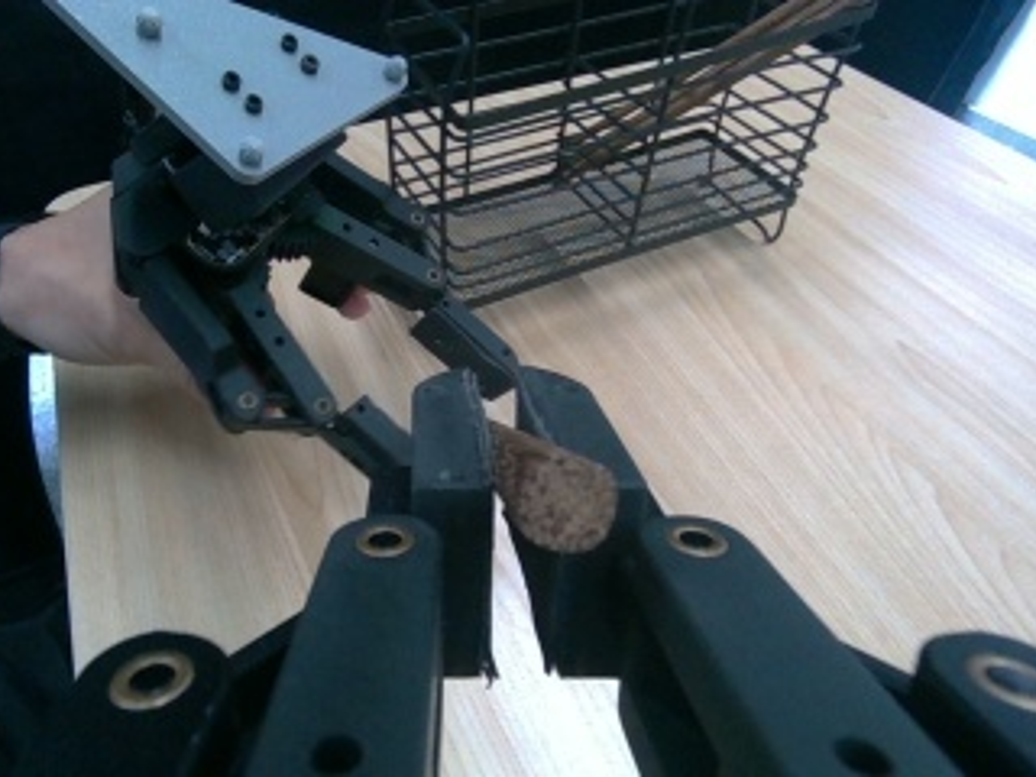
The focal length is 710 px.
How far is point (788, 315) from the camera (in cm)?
35.9
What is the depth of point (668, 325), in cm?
35.6
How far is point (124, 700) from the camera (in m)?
0.055
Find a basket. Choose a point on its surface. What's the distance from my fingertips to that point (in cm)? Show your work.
Where the fingertips would meet: pixel (488, 428), depth ≈ 11.2 cm
Basket: pixel (603, 121), depth ≈ 36.9 cm
Forward = object depth - fingertip depth = 36.9 - 11.2 = 25.7 cm
Right of the fingertips ≈ 8.1 cm
Down from the fingertips ≈ -14.7 cm
Straight-line distance = √(forward² + right² + down²) = √(25.7² + 8.1² + (-14.7)²) = 30.7 cm
